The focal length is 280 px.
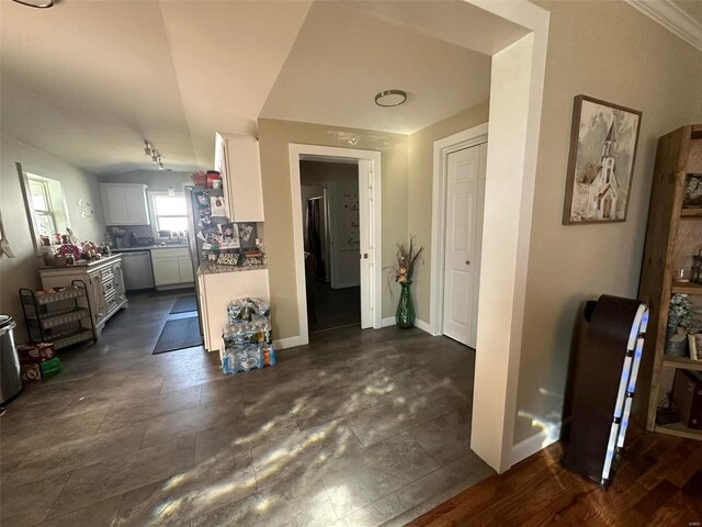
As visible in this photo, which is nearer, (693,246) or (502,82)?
(502,82)

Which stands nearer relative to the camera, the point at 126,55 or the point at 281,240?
the point at 126,55

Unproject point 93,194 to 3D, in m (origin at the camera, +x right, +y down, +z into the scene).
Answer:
(-4.77, -1.27, 5.21)

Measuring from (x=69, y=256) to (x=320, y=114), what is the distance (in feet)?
11.6

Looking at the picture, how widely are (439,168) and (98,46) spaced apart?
9.20 feet

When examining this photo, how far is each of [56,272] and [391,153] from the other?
4201mm

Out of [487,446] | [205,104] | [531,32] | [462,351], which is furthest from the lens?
[462,351]

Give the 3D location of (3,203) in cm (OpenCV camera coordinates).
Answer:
(-365, -63, 296)

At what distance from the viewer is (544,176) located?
1326 mm

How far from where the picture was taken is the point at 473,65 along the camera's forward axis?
179cm

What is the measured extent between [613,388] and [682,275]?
110cm

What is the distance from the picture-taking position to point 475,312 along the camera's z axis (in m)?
2.91

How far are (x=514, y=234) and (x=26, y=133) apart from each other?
4.88 m

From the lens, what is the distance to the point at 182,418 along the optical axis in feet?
6.61

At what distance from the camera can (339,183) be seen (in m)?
5.38

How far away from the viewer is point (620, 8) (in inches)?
54.2

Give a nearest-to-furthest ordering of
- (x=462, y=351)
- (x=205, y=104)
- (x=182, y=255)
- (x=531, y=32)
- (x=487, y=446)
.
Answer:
(x=531, y=32)
(x=487, y=446)
(x=205, y=104)
(x=462, y=351)
(x=182, y=255)

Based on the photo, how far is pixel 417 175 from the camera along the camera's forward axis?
333 centimetres

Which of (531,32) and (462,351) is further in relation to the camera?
(462,351)

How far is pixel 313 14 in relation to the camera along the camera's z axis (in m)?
1.30

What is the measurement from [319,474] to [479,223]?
2409mm

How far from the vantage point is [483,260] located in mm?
1454

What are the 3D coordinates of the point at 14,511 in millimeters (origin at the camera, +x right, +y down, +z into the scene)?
(-1658, 1220, 1386)
